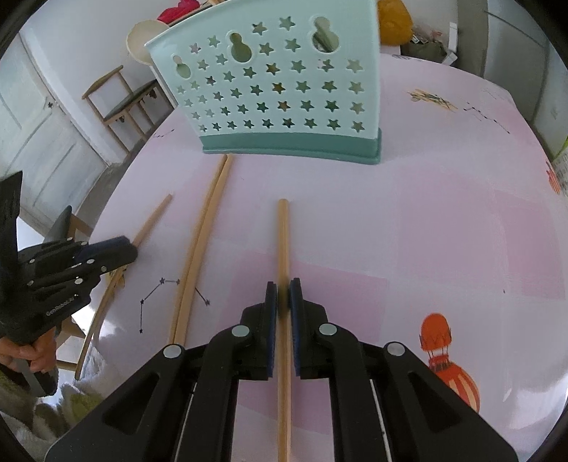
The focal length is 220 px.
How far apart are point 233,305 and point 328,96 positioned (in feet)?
0.501

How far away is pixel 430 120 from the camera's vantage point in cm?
18.3

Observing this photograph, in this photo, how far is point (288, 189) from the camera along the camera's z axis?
0.171 meters

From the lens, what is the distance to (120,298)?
0.154 meters

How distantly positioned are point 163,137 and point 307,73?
0.265 metres

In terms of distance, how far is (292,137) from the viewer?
17.4 cm

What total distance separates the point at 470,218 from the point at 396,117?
134mm

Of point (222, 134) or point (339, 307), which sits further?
point (222, 134)

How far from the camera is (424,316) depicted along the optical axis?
10.2 cm

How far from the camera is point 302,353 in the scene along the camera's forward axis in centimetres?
7.0

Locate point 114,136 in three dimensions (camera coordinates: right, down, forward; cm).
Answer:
(-128.7, -72.7, 121.4)

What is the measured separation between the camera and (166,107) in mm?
1601

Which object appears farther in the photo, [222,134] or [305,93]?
[222,134]

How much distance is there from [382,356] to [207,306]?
112 mm

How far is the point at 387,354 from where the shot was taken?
0.203 feet

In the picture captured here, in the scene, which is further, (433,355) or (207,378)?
(433,355)

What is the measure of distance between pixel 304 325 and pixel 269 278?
56mm

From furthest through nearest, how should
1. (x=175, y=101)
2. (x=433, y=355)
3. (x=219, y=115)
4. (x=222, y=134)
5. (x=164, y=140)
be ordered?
(x=175, y=101)
(x=164, y=140)
(x=222, y=134)
(x=219, y=115)
(x=433, y=355)

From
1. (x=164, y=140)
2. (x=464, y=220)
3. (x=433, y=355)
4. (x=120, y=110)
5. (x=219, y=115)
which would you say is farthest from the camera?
(x=120, y=110)

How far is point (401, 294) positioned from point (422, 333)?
1.09 inches

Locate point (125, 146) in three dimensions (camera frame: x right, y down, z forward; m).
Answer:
(-1.264, -0.687, 1.354)

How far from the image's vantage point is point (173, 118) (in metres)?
0.320

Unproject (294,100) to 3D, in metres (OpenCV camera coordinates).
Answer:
(0.008, -0.095, 0.142)
